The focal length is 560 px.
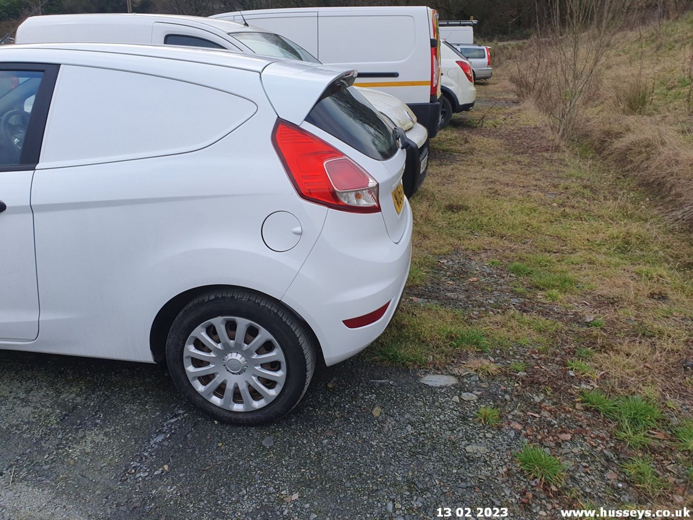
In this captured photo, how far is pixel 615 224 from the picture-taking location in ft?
17.7

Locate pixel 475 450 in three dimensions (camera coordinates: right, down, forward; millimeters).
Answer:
(580, 855, 2537)

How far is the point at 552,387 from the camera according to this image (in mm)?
2988

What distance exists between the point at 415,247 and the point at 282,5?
118ft

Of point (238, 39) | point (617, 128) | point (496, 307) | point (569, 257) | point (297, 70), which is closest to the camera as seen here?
point (297, 70)

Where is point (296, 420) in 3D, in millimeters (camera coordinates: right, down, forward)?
(-242, 778, 2740)

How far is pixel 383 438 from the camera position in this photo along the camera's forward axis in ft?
8.59

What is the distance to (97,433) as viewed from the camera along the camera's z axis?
2.65m

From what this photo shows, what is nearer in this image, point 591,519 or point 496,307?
point 591,519

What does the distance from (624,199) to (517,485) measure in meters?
4.61

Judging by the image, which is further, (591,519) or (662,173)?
(662,173)

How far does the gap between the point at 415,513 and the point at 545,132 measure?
29.3ft

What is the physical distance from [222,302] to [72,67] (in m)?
1.29

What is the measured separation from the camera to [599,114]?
9.54 m

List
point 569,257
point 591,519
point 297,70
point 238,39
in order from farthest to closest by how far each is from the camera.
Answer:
1. point 238,39
2. point 569,257
3. point 297,70
4. point 591,519

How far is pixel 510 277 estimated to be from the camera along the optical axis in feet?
14.3

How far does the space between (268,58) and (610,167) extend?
599 cm

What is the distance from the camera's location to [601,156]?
7.98 m

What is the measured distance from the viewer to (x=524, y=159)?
26.9ft

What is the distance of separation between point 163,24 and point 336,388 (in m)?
4.57

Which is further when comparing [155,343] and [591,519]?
[155,343]

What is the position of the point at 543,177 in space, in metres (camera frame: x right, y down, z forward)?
(2.49, -1.04, 7.17)

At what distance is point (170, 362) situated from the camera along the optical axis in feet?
8.75
